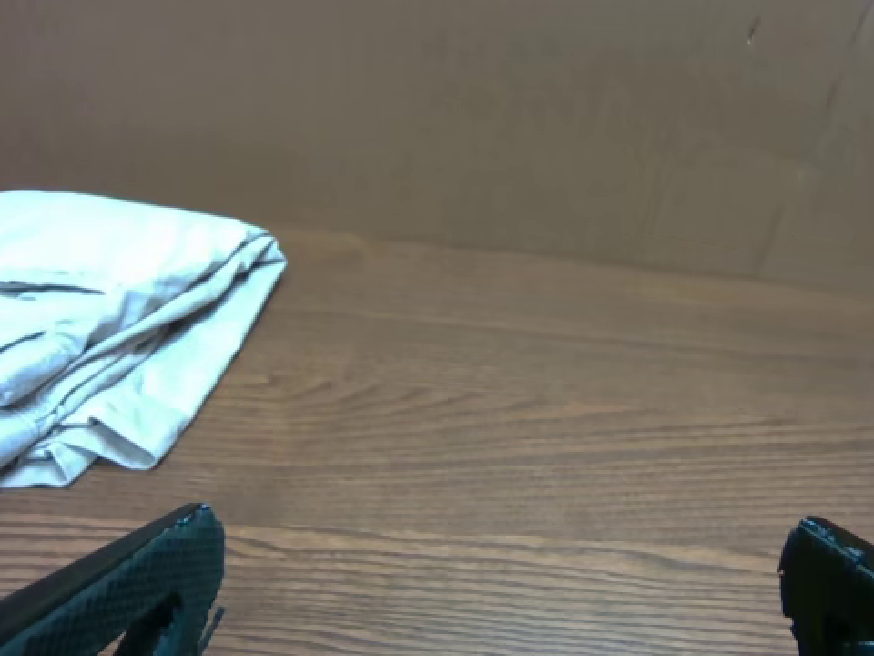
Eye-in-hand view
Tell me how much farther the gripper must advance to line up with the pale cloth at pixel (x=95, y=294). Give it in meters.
0.254
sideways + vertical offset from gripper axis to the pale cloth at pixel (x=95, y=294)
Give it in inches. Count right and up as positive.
-9.8, -2.5
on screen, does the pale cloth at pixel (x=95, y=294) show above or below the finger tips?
above
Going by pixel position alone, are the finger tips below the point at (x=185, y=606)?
no
